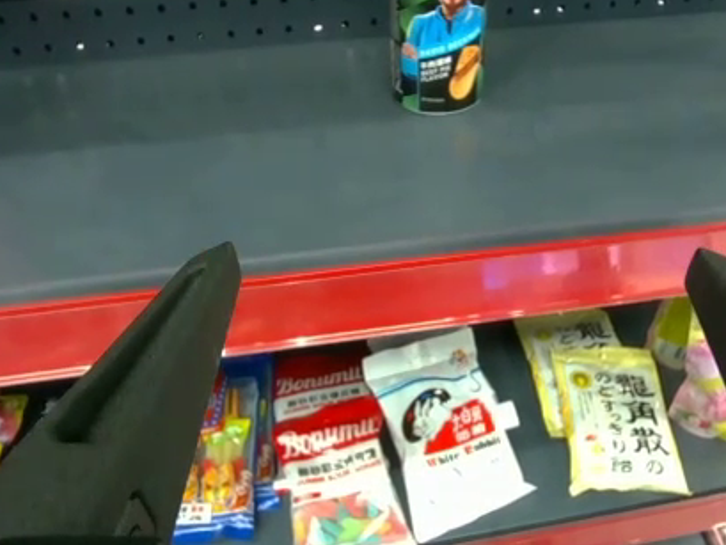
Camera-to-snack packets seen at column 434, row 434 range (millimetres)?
655 millimetres.

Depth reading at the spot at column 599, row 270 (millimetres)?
310 millimetres.

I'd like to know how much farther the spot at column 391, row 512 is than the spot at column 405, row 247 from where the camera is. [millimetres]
311 millimetres.

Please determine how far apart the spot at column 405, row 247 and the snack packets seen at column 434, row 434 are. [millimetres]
400 millimetres.

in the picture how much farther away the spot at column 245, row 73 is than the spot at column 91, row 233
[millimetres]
158 millimetres.

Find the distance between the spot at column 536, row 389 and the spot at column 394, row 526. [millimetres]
248 millimetres.

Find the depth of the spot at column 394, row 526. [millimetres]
616 millimetres.

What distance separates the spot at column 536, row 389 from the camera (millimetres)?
724 millimetres.

